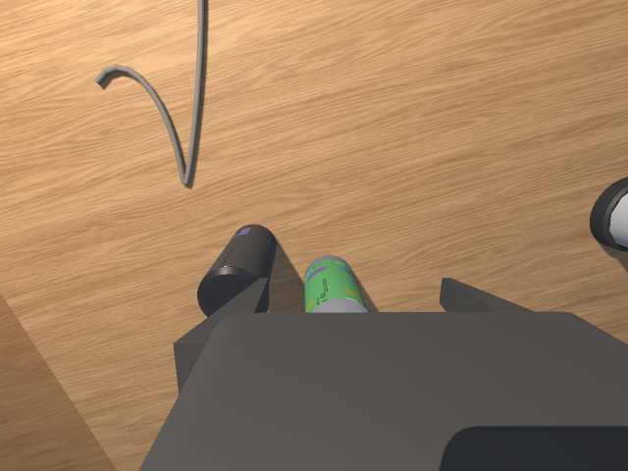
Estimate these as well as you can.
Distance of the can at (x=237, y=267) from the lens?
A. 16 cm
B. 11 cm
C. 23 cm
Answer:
C
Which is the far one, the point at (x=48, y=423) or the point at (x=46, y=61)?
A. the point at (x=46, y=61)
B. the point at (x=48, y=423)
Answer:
B
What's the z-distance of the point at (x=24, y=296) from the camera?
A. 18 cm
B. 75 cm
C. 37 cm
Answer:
C
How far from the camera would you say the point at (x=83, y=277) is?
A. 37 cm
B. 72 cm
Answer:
A
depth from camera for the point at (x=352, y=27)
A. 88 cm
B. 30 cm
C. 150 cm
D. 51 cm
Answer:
B
